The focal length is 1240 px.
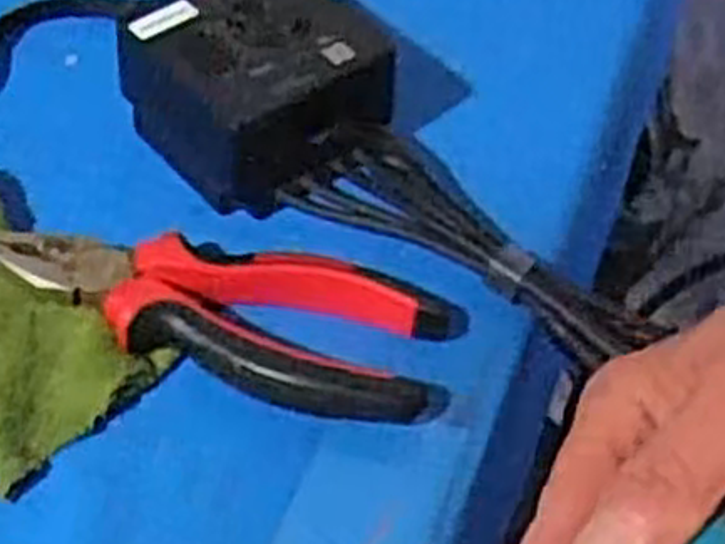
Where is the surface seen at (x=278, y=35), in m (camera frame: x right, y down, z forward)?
(-0.031, -0.085, 0.448)

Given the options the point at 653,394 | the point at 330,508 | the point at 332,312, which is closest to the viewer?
the point at 653,394

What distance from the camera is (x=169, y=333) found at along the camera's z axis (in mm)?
395

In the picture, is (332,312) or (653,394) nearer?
(653,394)

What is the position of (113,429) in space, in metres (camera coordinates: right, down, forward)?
(-0.079, 0.050, 0.383)

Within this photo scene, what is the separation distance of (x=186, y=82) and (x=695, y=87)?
0.578 m

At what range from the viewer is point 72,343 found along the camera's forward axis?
39.5 cm

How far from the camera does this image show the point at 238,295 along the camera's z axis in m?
0.414

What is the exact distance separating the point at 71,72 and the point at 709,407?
301 mm

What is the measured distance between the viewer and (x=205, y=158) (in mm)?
448

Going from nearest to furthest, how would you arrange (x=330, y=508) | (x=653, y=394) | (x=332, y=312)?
(x=653, y=394), (x=330, y=508), (x=332, y=312)

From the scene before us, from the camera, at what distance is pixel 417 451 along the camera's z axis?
0.384m

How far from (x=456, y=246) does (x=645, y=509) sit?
143 mm

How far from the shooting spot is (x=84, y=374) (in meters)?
0.386

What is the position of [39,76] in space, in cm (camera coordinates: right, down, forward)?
(-13.1, -7.9, 49.4)

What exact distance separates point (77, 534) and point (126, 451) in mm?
32

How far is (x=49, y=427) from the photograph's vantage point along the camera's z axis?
1.240ft

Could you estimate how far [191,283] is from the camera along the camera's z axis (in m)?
0.408

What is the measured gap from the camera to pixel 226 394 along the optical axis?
1.293 ft

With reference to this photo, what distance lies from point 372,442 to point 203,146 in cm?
13.1

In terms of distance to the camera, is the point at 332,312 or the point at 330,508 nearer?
the point at 330,508

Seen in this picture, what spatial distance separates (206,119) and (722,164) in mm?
614
